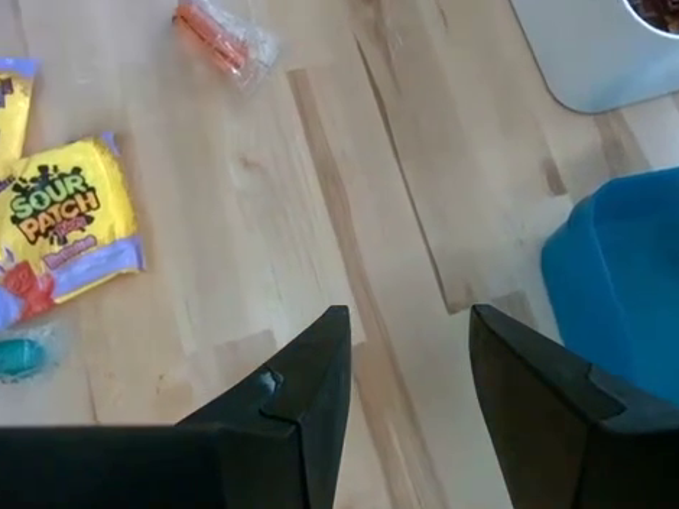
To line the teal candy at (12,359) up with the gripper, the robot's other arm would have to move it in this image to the right.
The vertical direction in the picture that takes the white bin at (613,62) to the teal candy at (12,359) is down.
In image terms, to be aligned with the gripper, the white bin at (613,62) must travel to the left.
